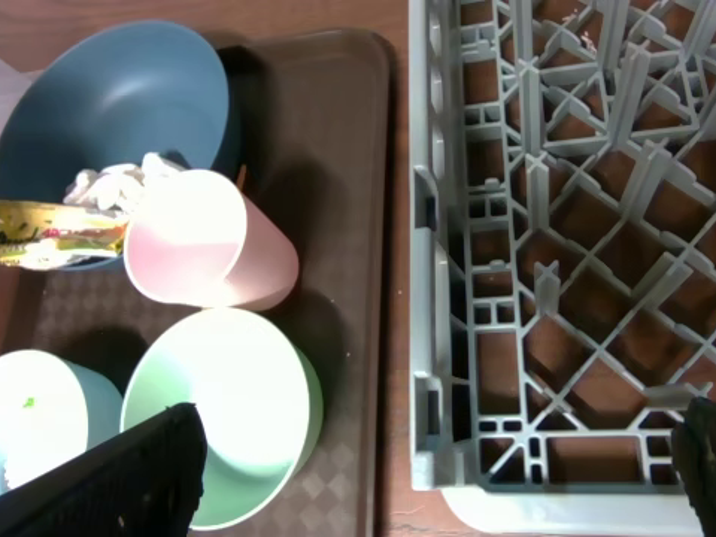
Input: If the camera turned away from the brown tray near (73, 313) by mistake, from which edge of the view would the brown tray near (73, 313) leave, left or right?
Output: left
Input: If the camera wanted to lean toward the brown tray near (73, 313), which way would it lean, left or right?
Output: left
